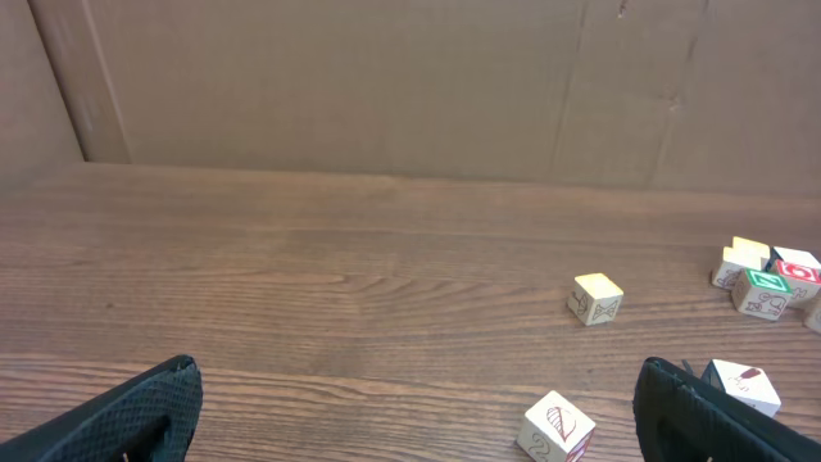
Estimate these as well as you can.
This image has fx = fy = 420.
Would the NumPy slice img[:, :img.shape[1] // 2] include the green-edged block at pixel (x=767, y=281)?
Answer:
no
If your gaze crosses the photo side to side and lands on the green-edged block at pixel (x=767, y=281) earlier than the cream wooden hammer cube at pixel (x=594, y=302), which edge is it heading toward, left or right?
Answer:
left
